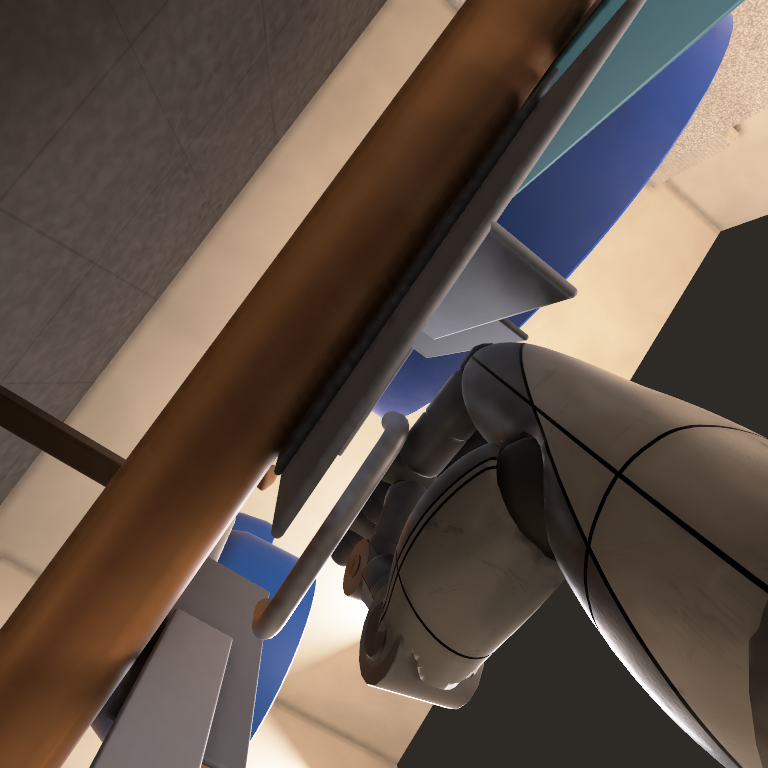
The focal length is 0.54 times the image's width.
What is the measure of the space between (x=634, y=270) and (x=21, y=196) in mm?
2640

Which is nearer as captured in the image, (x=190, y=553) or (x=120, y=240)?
(x=190, y=553)

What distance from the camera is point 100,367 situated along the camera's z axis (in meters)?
1.83

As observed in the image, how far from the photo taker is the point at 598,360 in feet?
7.74

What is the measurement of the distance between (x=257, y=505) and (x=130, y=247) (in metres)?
1.20

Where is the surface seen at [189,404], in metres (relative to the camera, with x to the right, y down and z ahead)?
(-0.077, 0.008, 0.170)

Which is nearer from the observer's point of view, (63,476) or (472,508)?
(472,508)

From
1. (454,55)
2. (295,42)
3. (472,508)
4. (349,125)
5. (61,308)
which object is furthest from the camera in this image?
(349,125)

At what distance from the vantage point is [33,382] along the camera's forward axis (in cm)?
143.8

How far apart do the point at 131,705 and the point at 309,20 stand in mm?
2016

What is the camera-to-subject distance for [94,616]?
16.3 cm

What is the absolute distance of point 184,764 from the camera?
0.14 m

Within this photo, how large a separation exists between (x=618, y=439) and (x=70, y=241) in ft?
4.79

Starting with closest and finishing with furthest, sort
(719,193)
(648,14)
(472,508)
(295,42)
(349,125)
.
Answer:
(472,508), (648,14), (295,42), (349,125), (719,193)

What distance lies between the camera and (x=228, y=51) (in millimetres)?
1253

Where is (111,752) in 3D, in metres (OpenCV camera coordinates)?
(-0.081, 0.109, 0.127)

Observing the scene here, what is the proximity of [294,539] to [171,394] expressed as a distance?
34.58 inches

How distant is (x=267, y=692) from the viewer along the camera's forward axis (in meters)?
0.43

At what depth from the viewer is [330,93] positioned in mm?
2060

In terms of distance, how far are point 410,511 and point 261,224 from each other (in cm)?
210.5

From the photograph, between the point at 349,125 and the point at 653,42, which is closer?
the point at 653,42

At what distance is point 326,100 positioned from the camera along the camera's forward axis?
2.06 m

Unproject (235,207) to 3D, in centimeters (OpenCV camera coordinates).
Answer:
(-68.4, -81.3, 197.9)
